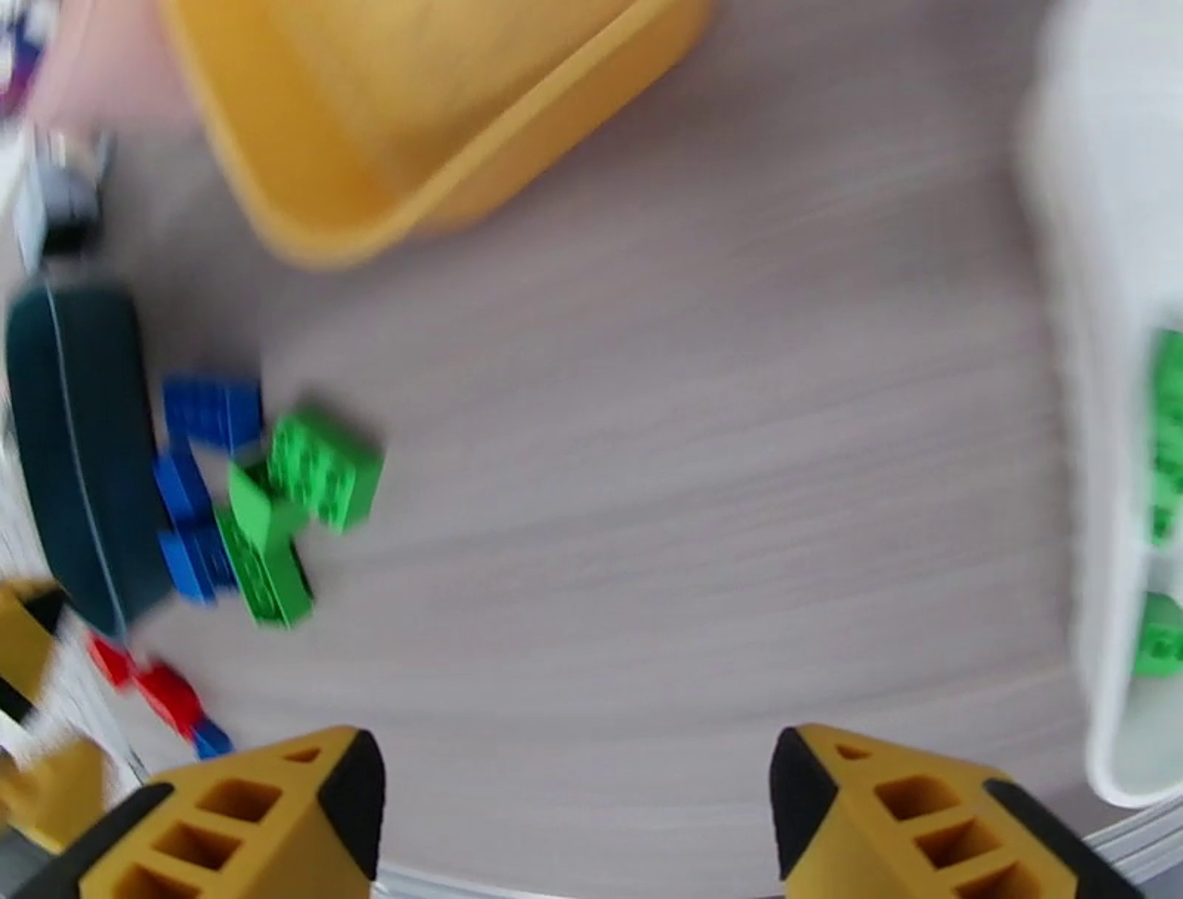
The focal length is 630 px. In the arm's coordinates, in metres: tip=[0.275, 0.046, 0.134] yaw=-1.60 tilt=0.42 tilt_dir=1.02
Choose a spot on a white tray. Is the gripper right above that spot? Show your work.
White tray: pixel (1095, 368)
Where the gripper would land: (731, 513)
Offset right in the image ≈ 0.121 m
Offset up in the image ≈ 0.059 m
Image right, in the arm's axes = (cos(yaw), sin(yaw)) = (cos(-1.60), sin(-1.60)) = (-0.029, -1.000)
Image up, in the arm's axes = (-sin(yaw), cos(yaw)) = (1.000, -0.029)
Move = offset right × image right + offset up × image up = 0.121 × (-0.029, -1.000) + 0.059 × (1.000, -0.029) = (0.055, -0.123) m
Target = tip + move = (0.275, 0.046) + (0.055, -0.123) = (0.330, -0.077) m
Length of the move = √(0.055² + (-0.123)²) = 0.135 m
Lined up (within 0.02 m)? 0.135 ≥ 0.02, so no
